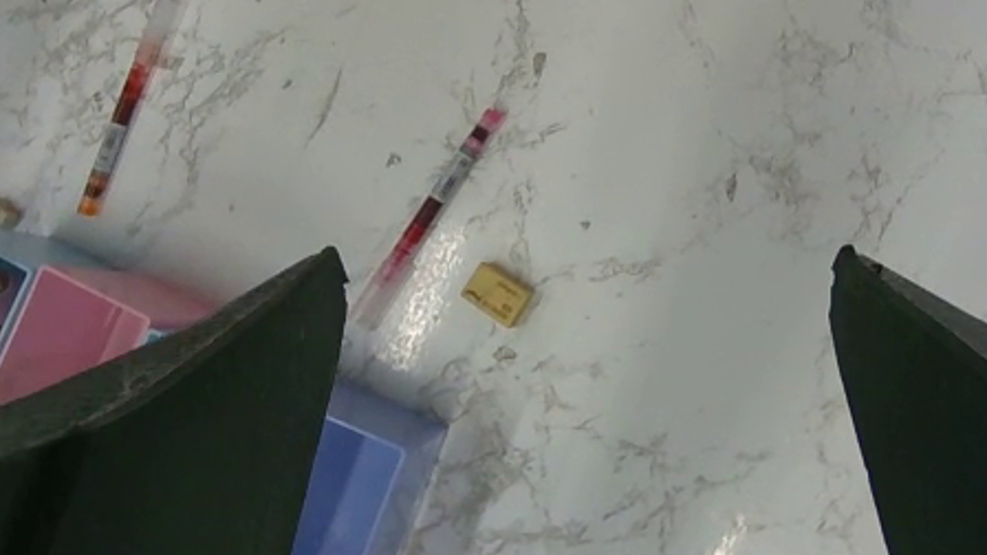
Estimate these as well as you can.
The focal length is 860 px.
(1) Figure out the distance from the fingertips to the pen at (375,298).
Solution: It measures 360 millimeters.
